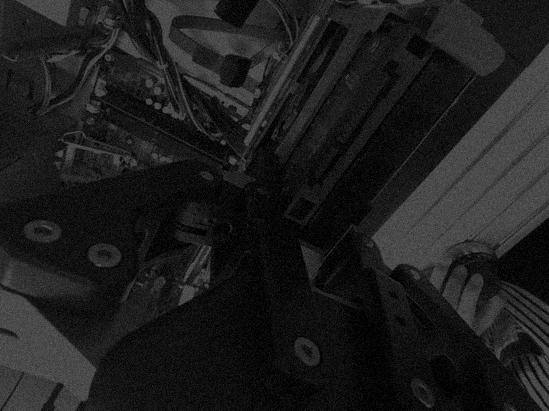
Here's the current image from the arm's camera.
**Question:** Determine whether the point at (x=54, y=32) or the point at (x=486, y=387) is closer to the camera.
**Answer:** the point at (x=486, y=387)

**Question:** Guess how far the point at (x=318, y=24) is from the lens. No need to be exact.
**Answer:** 19cm

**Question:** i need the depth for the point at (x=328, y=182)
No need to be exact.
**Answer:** 12cm

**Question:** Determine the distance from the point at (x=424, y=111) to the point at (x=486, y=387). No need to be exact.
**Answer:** 8cm

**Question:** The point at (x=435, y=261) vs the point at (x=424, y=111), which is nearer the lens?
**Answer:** the point at (x=424, y=111)

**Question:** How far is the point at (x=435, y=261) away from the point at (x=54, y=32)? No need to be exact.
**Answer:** 49cm

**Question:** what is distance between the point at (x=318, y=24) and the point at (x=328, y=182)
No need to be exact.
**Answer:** 11cm

